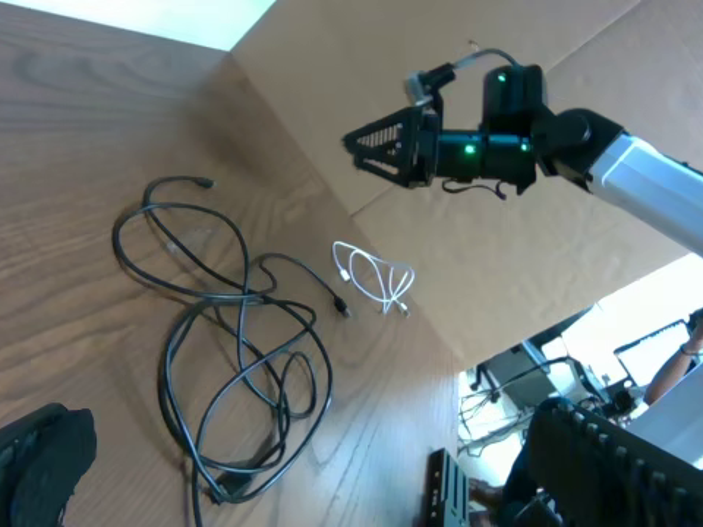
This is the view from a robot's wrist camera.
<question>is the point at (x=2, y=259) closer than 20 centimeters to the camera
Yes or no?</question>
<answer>no</answer>
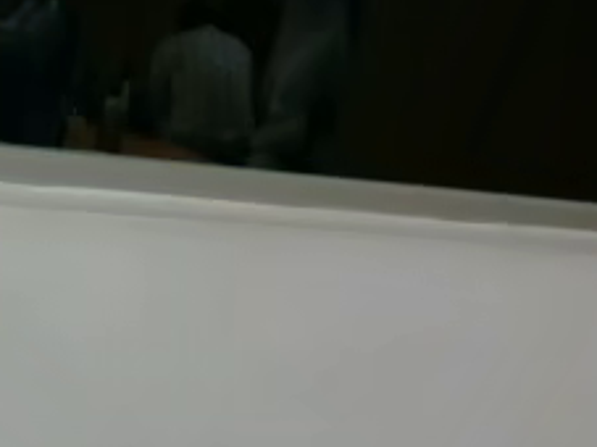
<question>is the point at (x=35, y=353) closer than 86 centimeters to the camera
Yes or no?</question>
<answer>yes</answer>
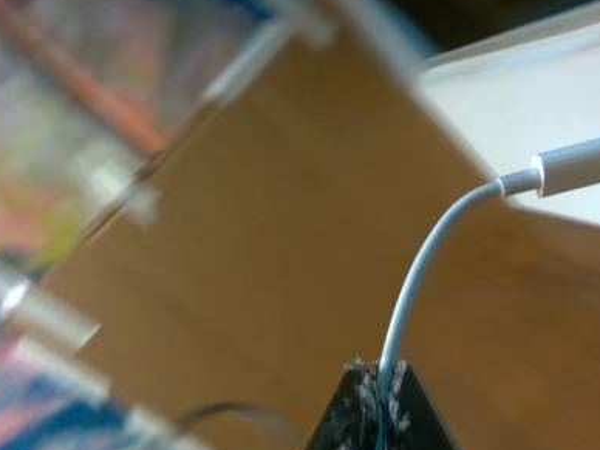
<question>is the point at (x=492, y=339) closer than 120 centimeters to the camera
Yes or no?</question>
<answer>yes</answer>
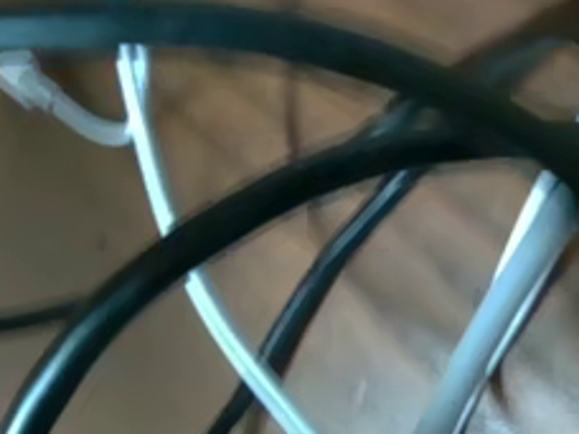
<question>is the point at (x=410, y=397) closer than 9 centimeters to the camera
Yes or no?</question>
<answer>no</answer>
